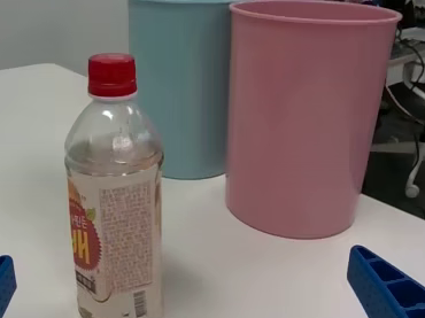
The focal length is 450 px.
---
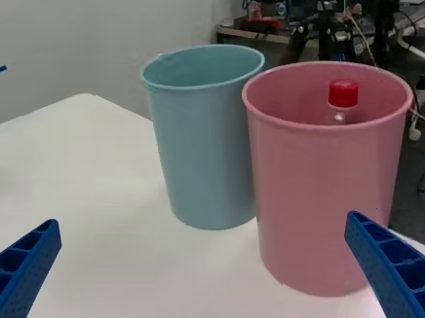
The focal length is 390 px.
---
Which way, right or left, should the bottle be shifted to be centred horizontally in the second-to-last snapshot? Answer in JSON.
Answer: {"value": "right"}
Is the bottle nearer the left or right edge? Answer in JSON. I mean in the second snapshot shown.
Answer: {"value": "right"}
